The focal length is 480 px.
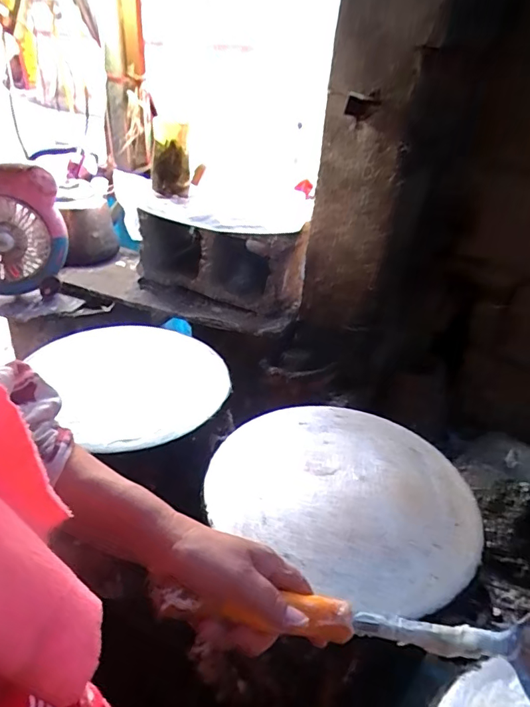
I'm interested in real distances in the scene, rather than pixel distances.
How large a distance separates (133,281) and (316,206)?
0.49 m

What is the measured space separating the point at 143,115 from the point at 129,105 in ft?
0.13

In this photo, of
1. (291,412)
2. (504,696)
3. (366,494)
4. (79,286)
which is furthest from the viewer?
(79,286)

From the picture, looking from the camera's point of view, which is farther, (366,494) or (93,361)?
(93,361)

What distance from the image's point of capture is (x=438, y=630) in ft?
1.24

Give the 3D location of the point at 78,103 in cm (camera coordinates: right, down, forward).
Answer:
(-53.1, -71.3, 135.6)

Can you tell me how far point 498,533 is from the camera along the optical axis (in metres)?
0.82

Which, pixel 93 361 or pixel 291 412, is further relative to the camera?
pixel 93 361

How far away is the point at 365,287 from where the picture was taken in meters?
1.04

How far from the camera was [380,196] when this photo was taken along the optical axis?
0.92m

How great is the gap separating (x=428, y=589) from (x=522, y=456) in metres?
0.52

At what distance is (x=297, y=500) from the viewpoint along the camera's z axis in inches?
25.30

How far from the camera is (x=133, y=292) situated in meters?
1.15

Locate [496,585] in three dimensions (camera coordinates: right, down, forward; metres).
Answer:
(0.380, 0.381, 0.781)

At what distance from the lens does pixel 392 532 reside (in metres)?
0.61

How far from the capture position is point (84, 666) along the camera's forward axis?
0.794ft

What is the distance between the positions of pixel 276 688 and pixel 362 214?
83.2 centimetres

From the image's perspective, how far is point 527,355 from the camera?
1.05 metres

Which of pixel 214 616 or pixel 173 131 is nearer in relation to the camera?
pixel 214 616

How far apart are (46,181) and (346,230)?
2.127ft

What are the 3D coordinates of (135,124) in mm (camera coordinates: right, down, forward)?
(-349, -615, 1277)

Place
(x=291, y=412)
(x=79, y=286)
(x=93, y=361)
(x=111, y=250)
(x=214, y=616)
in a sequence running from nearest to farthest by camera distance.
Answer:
(x=214, y=616) → (x=291, y=412) → (x=93, y=361) → (x=79, y=286) → (x=111, y=250)

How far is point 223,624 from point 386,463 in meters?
0.43
